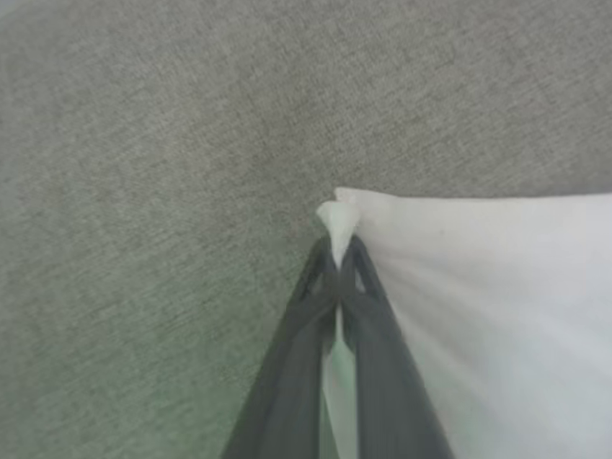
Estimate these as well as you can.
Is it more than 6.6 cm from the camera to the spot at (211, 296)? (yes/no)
yes
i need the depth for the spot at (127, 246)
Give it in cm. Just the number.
10.0
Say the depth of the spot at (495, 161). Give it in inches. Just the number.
3.4
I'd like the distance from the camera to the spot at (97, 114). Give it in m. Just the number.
0.101
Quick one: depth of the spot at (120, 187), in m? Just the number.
0.100
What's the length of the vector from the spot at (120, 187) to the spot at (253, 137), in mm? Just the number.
38
